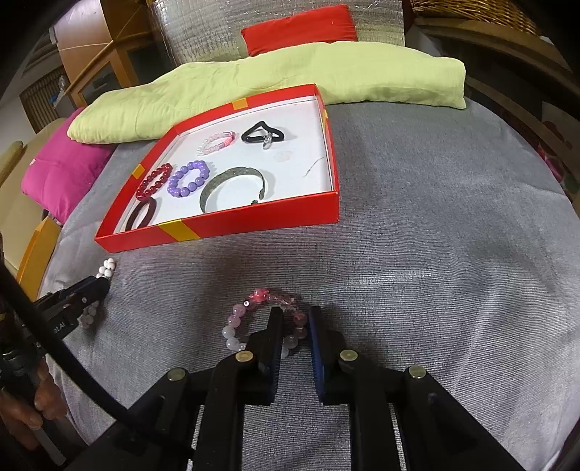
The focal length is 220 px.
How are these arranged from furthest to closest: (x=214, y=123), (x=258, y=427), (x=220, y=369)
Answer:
1. (x=214, y=123)
2. (x=258, y=427)
3. (x=220, y=369)

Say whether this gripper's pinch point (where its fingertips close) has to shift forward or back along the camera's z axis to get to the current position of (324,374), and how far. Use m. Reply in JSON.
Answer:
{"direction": "back", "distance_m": 0.058}

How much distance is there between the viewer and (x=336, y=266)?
0.454 feet

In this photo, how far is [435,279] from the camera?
0.118m

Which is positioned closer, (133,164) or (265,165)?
(265,165)

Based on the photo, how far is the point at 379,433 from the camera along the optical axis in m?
0.042

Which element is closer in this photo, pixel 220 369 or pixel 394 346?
pixel 220 369

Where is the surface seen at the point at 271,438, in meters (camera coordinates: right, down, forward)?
(-0.012, 0.099, 0.090)

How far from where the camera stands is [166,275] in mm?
162

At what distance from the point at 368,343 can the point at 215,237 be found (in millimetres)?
137

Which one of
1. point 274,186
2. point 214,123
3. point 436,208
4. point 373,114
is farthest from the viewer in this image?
point 214,123

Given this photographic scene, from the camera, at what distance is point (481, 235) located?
0.128m

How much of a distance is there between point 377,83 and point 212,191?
300mm

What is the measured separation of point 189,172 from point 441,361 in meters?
0.295

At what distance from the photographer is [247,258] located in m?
0.154

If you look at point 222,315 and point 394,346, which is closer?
point 394,346

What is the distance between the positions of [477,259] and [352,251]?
9.5 centimetres

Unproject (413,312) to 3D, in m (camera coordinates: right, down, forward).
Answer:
(0.068, 0.033, 0.111)

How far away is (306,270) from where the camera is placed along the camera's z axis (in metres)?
0.141

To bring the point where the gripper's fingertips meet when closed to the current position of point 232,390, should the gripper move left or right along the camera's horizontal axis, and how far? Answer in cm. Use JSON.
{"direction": "left", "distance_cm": 2.1}

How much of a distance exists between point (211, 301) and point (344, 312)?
3.41 inches

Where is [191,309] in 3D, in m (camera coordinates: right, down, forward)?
(-0.071, 0.038, 0.140)

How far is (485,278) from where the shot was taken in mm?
109

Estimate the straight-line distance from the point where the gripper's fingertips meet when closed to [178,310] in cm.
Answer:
8.5

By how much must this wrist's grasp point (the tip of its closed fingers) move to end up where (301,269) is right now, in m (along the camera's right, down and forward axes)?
(0.004, -0.027, 0.013)

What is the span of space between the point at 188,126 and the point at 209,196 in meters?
0.246

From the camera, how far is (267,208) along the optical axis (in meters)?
0.143
